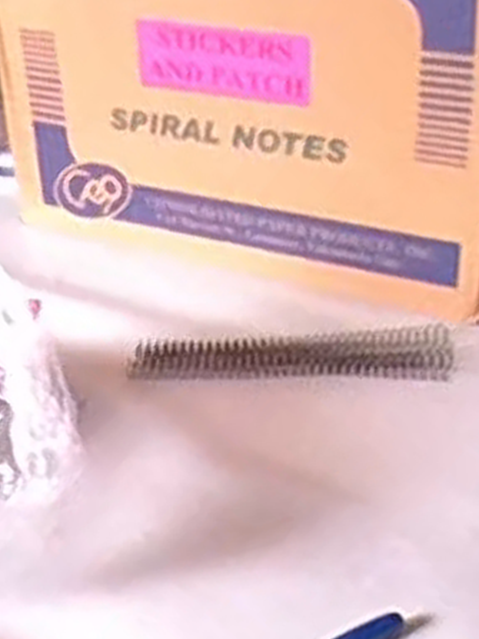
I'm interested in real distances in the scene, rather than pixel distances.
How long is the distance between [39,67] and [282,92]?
0.680 feet

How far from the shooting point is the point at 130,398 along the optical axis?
2.303ft

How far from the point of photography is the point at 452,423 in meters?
0.660

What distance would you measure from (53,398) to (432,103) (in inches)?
12.15

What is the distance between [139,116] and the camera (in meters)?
0.798

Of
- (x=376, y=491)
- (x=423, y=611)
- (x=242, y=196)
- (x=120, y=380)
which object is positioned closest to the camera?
(x=423, y=611)

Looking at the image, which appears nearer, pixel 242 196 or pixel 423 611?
pixel 423 611

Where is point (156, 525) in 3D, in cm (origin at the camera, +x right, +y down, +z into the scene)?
(-4.7, 11.5, 60.4)

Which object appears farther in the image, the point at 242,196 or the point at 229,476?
the point at 242,196

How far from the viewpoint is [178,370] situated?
2.364 feet

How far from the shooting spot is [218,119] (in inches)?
30.22

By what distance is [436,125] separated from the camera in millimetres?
697

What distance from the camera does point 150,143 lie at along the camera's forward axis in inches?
31.68

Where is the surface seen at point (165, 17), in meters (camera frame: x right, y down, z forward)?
(-0.052, -0.213, 0.750)

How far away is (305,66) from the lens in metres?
0.717

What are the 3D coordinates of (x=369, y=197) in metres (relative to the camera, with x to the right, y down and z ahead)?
(0.090, -0.085, 0.747)

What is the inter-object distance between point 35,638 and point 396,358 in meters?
0.310

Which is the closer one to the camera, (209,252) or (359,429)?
(359,429)

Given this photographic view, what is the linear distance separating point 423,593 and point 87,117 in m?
0.451

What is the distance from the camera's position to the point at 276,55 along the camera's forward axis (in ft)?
2.371

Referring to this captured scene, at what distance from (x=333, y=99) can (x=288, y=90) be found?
33 mm

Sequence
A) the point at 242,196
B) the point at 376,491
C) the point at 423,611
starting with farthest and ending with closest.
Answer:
the point at 242,196 → the point at 376,491 → the point at 423,611

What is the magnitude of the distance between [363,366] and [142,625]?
251mm
